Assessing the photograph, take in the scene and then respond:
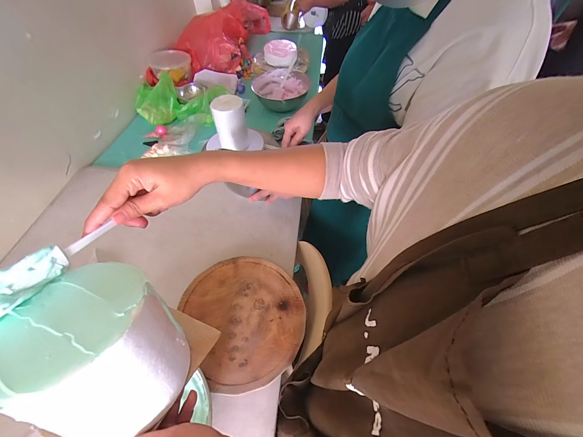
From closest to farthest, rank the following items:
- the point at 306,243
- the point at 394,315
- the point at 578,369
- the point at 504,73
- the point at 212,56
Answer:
the point at 578,369, the point at 394,315, the point at 504,73, the point at 306,243, the point at 212,56

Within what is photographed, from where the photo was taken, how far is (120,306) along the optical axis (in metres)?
0.215

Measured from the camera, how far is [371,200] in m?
0.339

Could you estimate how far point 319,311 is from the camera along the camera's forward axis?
1.955 ft

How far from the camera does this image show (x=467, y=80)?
35.4 cm

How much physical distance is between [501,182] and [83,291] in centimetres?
34.8

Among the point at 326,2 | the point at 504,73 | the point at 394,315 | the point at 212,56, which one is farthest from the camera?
the point at 326,2

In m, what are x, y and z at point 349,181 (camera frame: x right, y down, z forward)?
(0.079, -0.051, 0.349)

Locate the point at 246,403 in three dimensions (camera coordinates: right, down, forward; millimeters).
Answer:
(-89, 362, 499)

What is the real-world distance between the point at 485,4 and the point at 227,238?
68.5 cm

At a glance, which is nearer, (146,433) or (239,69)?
(146,433)

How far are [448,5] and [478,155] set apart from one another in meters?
0.335

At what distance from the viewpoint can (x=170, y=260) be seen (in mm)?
666

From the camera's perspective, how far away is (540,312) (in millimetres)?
138

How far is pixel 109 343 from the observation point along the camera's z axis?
7.59 inches

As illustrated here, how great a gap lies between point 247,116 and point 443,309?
111.6 cm

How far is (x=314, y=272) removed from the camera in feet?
2.114

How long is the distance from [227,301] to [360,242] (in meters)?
0.401

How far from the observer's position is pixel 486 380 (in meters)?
0.144

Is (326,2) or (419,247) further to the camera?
(326,2)

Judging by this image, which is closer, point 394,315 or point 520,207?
point 520,207

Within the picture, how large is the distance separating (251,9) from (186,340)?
1.581 meters

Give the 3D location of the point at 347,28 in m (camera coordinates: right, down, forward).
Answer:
(0.302, -1.032, 1.382)
